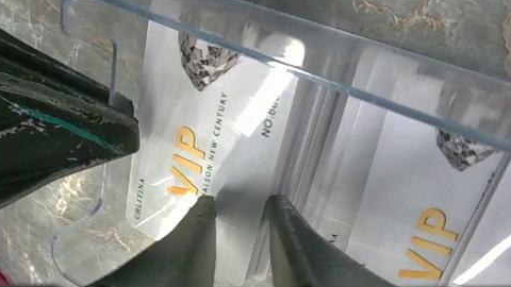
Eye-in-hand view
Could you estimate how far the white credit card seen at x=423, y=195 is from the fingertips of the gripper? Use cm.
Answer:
Something like 5.5 centimetres.
